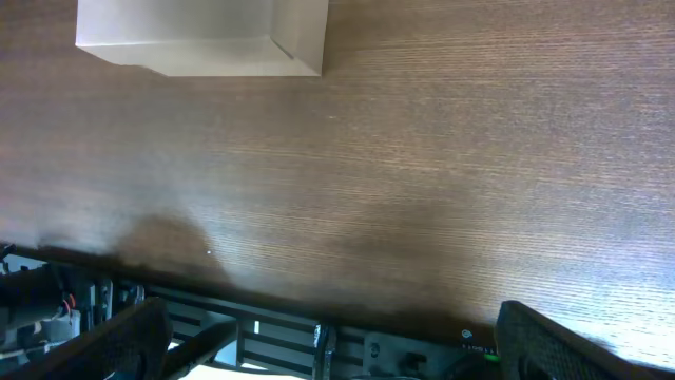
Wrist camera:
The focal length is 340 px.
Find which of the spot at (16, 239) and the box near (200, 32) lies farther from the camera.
spot at (16, 239)
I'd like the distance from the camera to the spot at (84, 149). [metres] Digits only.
0.442
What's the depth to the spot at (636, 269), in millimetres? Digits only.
250
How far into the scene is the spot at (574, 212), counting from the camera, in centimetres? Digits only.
26.3
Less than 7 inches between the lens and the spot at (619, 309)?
No
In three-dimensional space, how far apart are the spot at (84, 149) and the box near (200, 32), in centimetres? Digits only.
30.1
